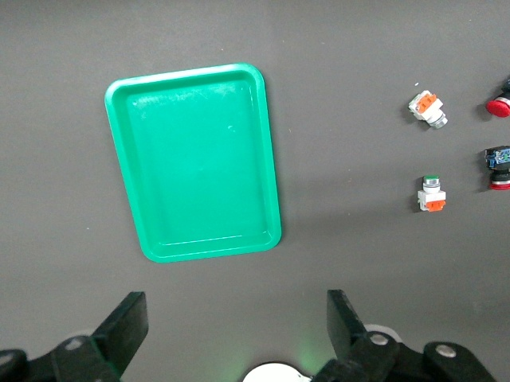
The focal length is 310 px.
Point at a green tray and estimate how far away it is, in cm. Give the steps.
Pixel: (190, 129)
Edge pixels: (181, 71), (207, 257)
Size in pixels = sqrt((207 - 181)^2 + (257 - 71)^2) = 188 px
Actual size: about 33.1 cm
Distance = focal length * actual size / size in pixels = 310 * 33.1 / 188 = 54.6 cm
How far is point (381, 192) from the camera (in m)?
0.581
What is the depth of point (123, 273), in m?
0.618
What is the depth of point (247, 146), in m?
0.551
